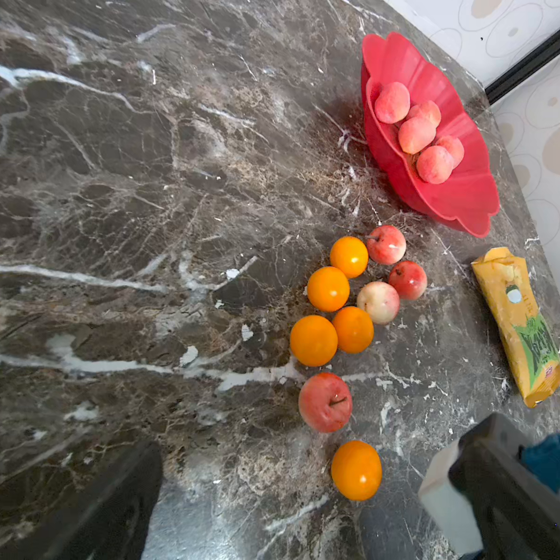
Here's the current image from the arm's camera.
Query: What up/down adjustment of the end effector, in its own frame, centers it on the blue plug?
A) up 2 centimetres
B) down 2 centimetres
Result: B
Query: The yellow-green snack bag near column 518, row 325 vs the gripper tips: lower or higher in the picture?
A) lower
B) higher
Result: B
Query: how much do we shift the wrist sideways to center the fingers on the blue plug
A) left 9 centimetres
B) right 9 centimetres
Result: B
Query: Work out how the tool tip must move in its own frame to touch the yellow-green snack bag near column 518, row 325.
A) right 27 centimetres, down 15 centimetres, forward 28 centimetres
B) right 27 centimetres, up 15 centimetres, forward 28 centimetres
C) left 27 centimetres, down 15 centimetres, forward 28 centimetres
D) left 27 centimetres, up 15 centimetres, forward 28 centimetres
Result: A
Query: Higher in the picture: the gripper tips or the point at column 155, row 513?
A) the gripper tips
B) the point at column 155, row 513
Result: A
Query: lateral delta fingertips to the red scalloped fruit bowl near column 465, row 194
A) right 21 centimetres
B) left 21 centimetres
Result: A
